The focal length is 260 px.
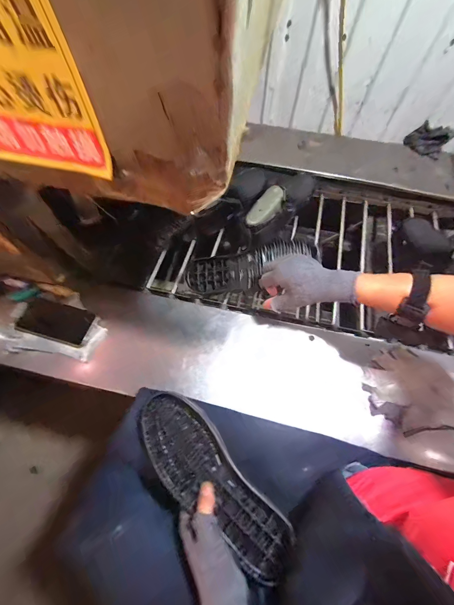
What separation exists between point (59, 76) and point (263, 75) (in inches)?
31.83

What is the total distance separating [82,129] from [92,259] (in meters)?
0.408

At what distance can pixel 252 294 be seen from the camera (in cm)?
60.8

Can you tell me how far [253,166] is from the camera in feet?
2.539

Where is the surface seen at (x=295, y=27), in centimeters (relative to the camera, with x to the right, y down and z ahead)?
(17.9, -71.5, 68.0)

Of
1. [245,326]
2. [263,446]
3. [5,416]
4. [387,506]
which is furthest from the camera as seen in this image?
[5,416]

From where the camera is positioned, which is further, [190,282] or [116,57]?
[190,282]

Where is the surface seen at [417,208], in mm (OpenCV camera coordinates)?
(547, -269, 751)

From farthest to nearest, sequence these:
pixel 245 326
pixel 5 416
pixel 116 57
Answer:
pixel 5 416, pixel 245 326, pixel 116 57

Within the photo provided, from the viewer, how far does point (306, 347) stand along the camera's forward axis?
1.855 feet

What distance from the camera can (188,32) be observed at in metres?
0.166

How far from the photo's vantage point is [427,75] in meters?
0.723

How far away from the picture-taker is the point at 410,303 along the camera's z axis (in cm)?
38.0

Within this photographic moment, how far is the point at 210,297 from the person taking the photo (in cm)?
62.0

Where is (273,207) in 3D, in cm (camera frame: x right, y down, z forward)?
(11.1, -22.8, 62.9)

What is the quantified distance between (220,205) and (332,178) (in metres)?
0.379

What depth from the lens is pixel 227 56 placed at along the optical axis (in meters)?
0.174

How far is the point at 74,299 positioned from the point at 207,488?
1.559 ft

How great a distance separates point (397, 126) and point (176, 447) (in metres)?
1.112

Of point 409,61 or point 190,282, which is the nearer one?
point 190,282

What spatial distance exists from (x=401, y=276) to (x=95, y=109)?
0.460 m

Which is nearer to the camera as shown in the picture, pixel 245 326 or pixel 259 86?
pixel 245 326

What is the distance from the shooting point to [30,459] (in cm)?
113.4
